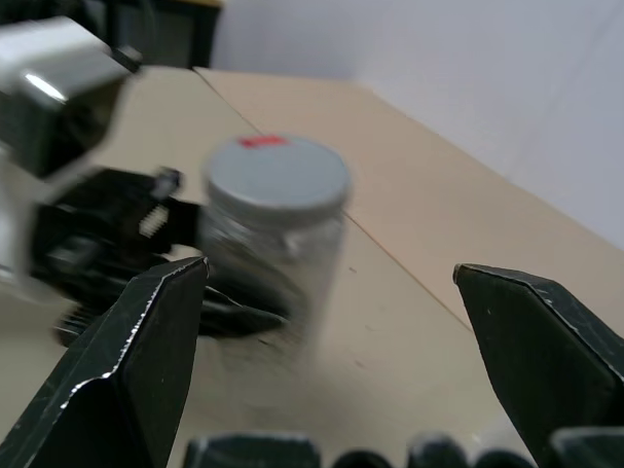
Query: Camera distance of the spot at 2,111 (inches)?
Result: 4.6 in or so.
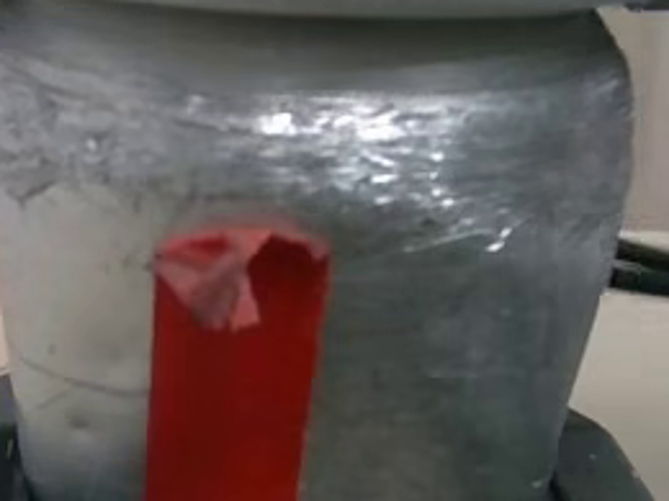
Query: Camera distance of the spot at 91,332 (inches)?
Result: 2.4 in or so.
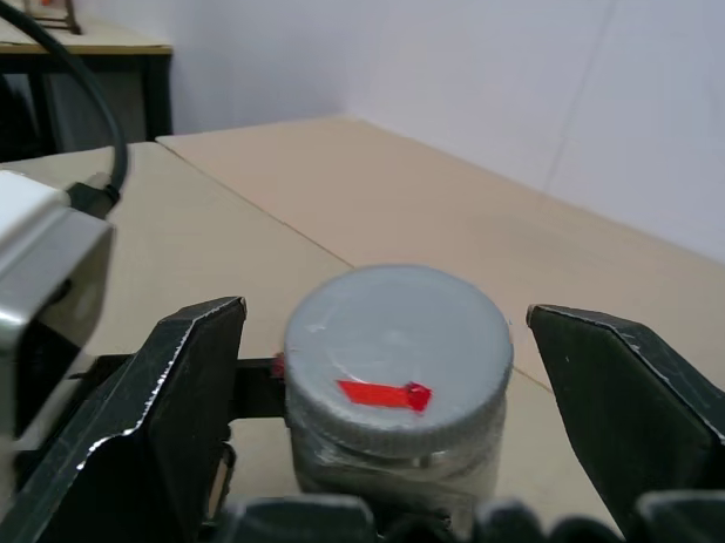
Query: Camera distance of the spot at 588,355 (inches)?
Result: 3.2 in or so.
